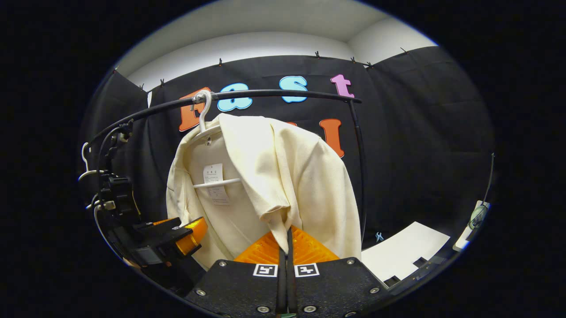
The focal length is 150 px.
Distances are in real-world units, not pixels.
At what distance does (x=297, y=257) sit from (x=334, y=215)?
0.312 feet

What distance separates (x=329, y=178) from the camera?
6.56 inches

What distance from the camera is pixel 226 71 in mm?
809

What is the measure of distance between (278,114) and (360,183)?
0.825 meters

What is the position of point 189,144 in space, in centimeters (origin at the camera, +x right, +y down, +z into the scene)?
(-18.4, -4.1, 22.6)

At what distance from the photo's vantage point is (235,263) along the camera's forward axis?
2.61 inches

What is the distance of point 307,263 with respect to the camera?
0.237 ft

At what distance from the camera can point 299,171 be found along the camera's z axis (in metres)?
0.168

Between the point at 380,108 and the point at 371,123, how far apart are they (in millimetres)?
236

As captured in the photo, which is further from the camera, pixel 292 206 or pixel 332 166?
pixel 332 166

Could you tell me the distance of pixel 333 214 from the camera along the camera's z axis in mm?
161

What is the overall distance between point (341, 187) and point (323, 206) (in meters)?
0.035

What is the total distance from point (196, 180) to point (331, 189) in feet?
0.788

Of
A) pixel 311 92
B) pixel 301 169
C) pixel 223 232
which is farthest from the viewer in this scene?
pixel 311 92

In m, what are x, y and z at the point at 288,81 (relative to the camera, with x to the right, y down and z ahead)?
(0.033, -0.660, 0.862)

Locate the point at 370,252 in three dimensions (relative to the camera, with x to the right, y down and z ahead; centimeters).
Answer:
(48.4, 57.4, 51.8)

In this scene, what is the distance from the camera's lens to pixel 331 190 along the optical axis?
0.539 ft

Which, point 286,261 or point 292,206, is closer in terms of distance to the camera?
point 286,261

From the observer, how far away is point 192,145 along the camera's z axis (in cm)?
23.1

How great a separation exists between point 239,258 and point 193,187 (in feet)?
0.689

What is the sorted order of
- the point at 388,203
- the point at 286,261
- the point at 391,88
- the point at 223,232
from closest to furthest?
the point at 286,261 → the point at 223,232 → the point at 391,88 → the point at 388,203

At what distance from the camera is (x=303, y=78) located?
2.866 feet

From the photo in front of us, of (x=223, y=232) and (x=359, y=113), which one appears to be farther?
(x=359, y=113)
